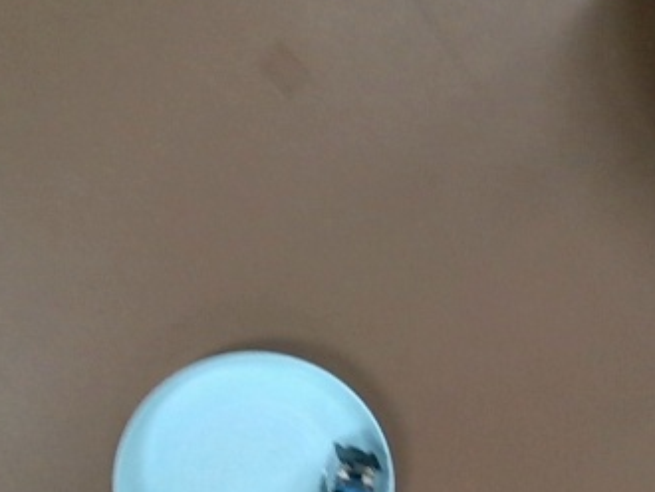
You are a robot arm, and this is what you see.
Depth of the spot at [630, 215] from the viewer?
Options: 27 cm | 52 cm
52 cm
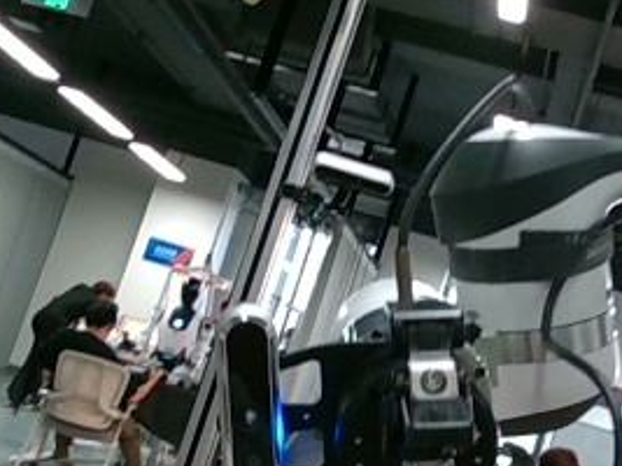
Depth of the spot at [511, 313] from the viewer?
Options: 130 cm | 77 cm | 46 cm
46 cm
